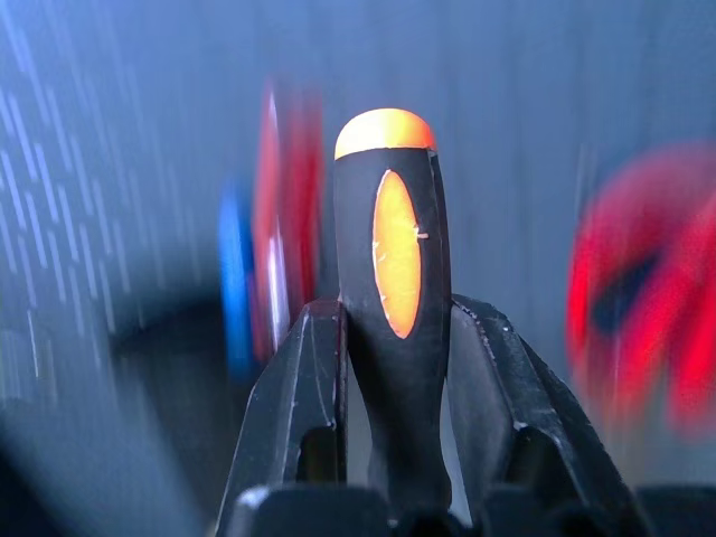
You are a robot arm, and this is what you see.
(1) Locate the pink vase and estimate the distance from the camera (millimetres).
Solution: There isn't a pink vase in this view.
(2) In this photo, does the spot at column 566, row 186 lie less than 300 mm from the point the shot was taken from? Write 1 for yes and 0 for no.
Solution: 1
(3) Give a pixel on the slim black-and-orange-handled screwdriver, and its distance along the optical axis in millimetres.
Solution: column 389, row 269, 87 mm
